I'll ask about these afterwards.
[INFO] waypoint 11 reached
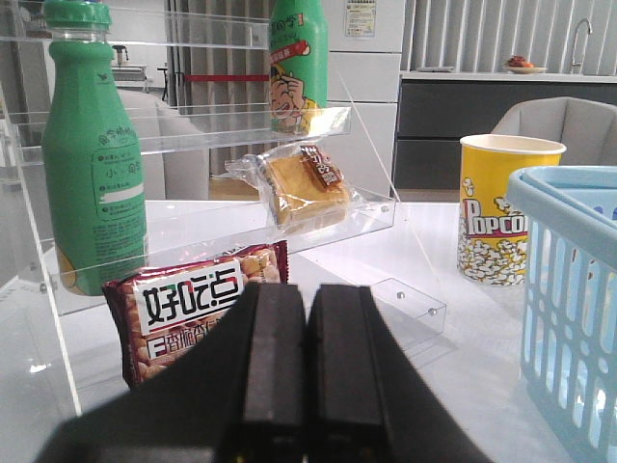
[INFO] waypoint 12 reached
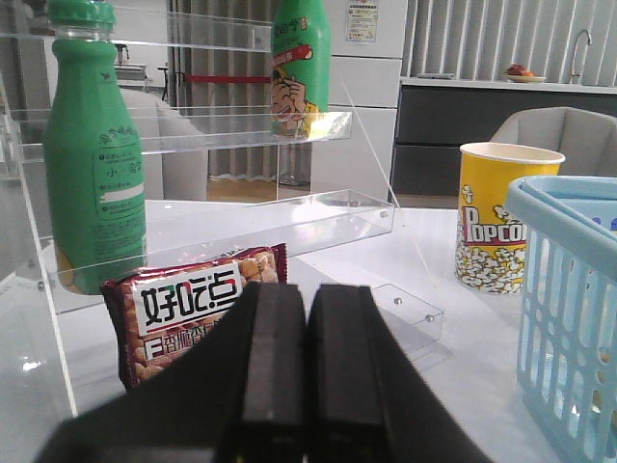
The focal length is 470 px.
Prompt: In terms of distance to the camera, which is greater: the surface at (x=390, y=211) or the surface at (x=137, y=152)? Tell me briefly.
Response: The surface at (x=390, y=211) is deeper.

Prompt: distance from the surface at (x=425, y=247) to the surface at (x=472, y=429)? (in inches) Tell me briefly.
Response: Estimated: 15 inches.

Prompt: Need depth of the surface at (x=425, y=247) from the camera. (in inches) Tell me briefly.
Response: I'd estimate 30 inches.

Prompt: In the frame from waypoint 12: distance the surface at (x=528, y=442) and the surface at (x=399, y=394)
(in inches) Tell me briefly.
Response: My estimate is 14 inches.

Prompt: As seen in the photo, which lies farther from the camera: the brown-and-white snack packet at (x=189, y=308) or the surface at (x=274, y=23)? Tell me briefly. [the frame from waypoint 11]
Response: The surface at (x=274, y=23) is deeper.

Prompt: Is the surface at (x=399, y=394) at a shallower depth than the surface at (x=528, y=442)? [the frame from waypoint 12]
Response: Yes

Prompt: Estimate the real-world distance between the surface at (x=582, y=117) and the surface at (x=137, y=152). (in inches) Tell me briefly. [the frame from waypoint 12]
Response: Around 66 inches, point to point.

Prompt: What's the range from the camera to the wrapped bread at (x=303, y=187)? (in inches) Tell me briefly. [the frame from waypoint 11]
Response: Somewhere near 18 inches.

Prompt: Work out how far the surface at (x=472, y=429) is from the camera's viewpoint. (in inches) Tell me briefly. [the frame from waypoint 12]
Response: It's about 15 inches away.

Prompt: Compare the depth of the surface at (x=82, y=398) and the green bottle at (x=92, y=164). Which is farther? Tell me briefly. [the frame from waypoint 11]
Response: I think the surface at (x=82, y=398).

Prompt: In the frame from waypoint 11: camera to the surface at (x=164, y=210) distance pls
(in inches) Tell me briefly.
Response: It's roughly 35 inches from the lens.

